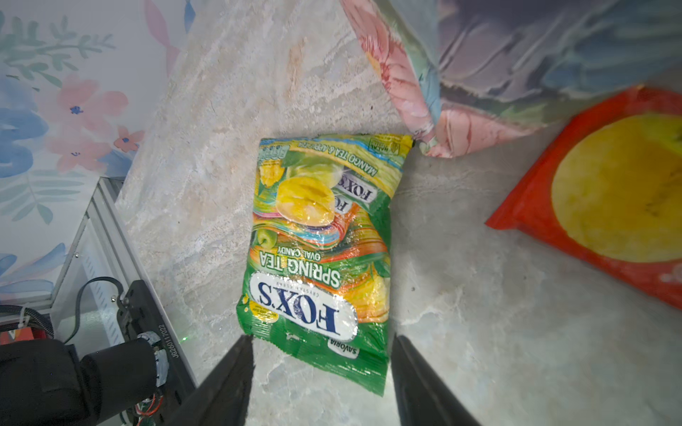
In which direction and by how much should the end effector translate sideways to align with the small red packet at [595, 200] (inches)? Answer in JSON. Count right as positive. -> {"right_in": 5.1}
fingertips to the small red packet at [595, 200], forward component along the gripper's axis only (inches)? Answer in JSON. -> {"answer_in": 1.6}
